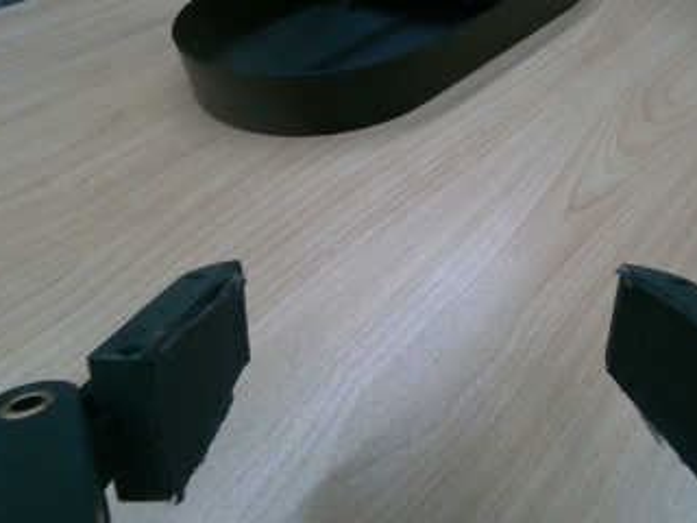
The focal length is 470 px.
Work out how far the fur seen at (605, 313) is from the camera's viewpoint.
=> I can't spot any fur.
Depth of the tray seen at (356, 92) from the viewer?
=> ~212 millimeters
